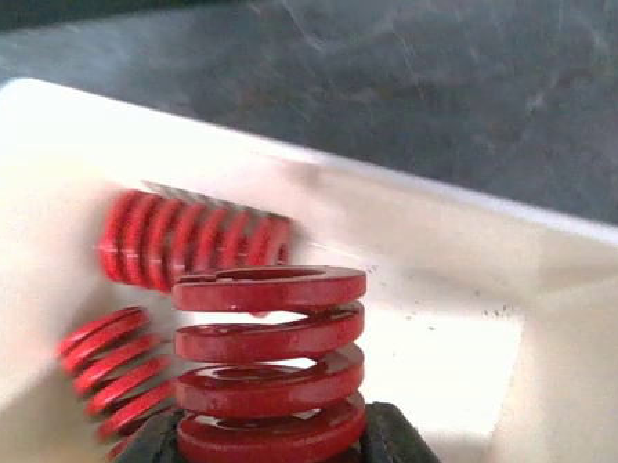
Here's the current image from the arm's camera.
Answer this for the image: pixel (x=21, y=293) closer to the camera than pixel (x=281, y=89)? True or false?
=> True.
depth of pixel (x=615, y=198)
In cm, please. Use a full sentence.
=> The distance from the camera to pixel (x=615, y=198) comes out to 16.9 centimeters.
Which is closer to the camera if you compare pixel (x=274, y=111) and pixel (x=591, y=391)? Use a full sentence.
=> Looking at pixel (x=274, y=111) and pixel (x=591, y=391), what sits nearer the lens is pixel (x=591, y=391).
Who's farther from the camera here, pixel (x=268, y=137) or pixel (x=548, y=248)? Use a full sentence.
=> Of pixel (x=268, y=137) and pixel (x=548, y=248), the one farther from the camera is pixel (x=268, y=137).
